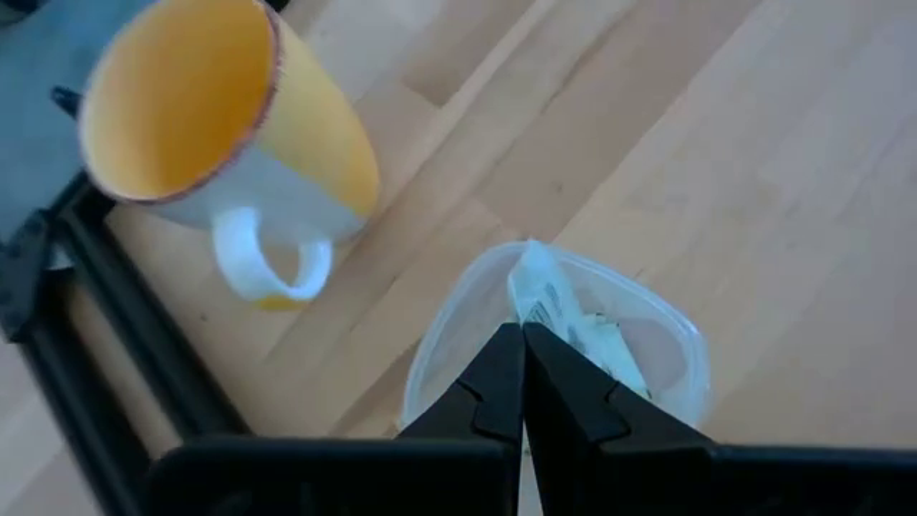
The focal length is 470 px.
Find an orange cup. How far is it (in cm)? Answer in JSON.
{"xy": [215, 116], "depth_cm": 19.5}
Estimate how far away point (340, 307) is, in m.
0.236
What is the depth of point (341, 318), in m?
0.234
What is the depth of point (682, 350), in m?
0.182
